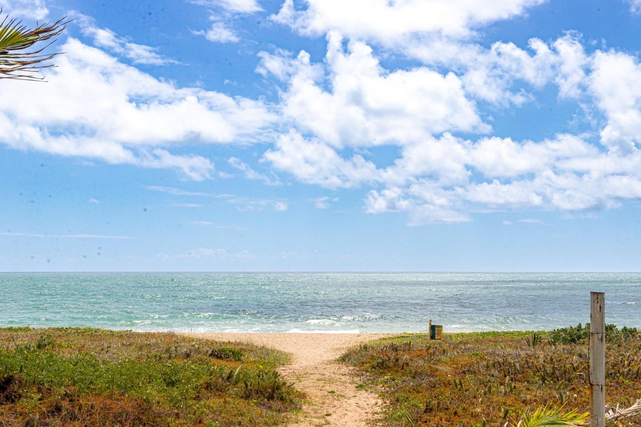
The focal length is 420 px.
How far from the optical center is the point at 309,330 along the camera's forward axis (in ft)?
123

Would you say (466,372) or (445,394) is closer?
(445,394)

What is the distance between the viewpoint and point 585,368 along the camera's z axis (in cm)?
1274

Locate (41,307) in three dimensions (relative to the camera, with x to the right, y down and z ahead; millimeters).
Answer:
(-37308, 12543, 56562)

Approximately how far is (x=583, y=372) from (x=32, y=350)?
52.9 feet

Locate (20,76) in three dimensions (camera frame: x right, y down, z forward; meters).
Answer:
(-3.91, -1.79, 5.53)

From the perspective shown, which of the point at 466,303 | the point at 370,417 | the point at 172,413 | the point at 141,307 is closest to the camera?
the point at 172,413

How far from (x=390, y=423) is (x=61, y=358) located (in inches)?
340

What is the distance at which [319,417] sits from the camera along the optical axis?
10695 mm

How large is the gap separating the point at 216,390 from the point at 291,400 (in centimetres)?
206

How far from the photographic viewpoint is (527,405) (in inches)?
401

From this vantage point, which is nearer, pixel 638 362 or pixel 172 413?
pixel 172 413

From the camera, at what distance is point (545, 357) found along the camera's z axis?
1410cm

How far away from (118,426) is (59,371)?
2.94 metres

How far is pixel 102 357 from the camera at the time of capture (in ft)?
45.2

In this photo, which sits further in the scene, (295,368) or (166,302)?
(166,302)

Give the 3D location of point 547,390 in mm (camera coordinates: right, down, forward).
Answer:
(5999, 4689, 11203)

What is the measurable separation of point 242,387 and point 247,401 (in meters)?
0.91

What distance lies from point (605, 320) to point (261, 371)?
4970 centimetres

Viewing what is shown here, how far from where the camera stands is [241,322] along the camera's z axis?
42.5 metres

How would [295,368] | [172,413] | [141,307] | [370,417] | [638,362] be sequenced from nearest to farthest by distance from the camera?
1. [172,413]
2. [370,417]
3. [638,362]
4. [295,368]
5. [141,307]

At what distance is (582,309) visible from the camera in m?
58.7

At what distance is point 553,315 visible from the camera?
50344 mm
